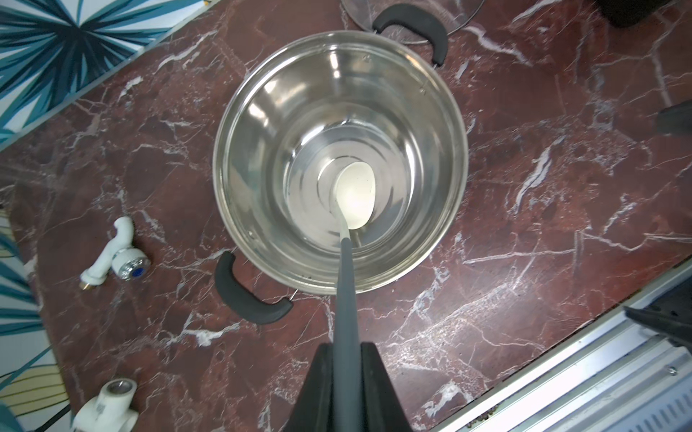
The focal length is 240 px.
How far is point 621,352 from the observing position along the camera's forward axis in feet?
0.996

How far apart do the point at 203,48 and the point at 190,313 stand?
0.408 meters

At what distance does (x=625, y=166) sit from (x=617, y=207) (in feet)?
0.182

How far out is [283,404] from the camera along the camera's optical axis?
332 millimetres

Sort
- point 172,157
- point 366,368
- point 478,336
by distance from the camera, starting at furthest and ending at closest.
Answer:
point 172,157 → point 478,336 → point 366,368

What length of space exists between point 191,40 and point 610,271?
28.20 inches

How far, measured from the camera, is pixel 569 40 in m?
0.362

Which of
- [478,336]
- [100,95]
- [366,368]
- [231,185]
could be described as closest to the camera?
[366,368]

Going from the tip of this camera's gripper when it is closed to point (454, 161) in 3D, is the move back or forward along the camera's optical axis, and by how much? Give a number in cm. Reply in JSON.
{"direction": "forward", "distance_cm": 15.2}

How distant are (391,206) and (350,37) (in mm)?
200

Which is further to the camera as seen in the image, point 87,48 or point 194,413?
point 87,48

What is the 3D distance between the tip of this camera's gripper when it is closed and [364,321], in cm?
25.8

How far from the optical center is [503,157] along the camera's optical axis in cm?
34.9

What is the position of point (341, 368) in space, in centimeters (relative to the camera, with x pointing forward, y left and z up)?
(7.6, 0.1, -4.5)

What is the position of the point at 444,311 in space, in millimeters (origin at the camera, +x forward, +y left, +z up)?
(329, -134, -123)

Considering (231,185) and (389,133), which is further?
(389,133)

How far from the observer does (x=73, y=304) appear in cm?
37.7

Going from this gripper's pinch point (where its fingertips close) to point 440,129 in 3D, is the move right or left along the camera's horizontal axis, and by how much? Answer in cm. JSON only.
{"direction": "right", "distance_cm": 10.3}

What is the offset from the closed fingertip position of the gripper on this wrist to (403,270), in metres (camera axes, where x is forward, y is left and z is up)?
(0.130, -0.054, 0.002)

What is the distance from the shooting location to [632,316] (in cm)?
30.6

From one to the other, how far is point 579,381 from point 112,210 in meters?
0.708

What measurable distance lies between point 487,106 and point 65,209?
2.265 feet

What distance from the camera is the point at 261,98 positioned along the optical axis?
0.281m

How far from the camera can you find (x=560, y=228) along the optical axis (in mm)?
330

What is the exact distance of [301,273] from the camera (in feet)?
0.822

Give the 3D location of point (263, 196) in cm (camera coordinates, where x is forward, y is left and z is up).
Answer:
(30.6, 10.4, 2.2)
